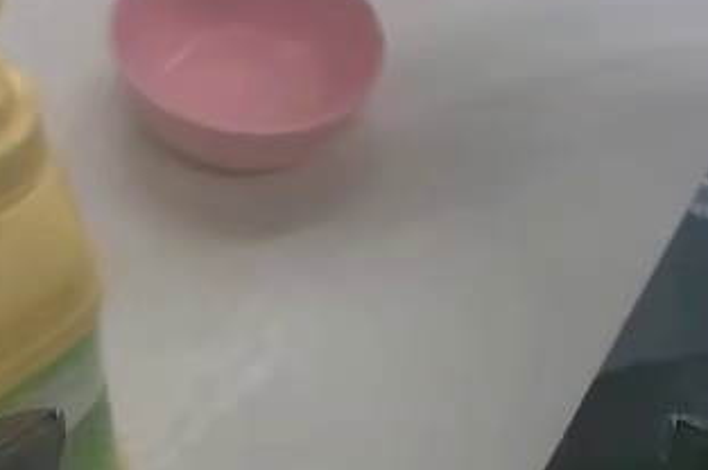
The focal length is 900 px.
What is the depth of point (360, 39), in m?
0.430
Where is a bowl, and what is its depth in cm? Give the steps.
Pixel: (247, 48)
Endpoints: (116, 57), (381, 57)
Size in pixels = 381 - 116 = 265 px
True size: about 12.4 cm
Depth = focal length * true size / size in pixels = 900 * 12.4 / 265 = 42.1 cm
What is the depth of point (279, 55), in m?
0.453
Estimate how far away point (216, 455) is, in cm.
35.6
